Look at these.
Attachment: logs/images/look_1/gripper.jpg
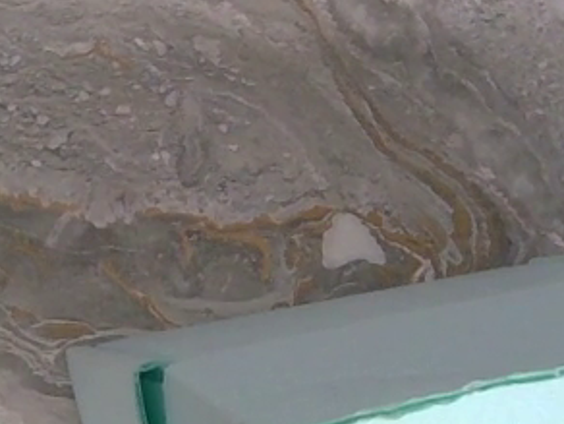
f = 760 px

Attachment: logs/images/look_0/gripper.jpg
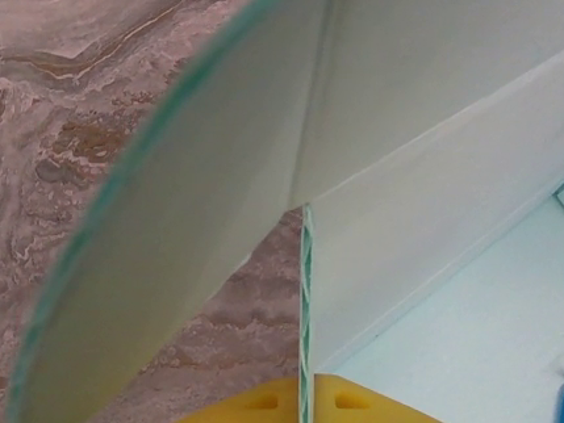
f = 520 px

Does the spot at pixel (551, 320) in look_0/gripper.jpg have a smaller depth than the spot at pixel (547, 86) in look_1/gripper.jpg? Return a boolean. True
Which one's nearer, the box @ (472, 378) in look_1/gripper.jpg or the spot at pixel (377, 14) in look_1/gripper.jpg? box @ (472, 378) in look_1/gripper.jpg
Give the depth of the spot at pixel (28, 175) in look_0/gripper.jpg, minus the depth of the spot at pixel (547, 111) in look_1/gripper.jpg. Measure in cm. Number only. -3.9
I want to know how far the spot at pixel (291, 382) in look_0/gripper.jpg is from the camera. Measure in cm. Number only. 8.6
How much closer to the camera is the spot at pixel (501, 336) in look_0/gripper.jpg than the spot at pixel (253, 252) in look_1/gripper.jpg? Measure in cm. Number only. 3.2
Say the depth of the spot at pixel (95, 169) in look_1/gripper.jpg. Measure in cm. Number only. 22.2
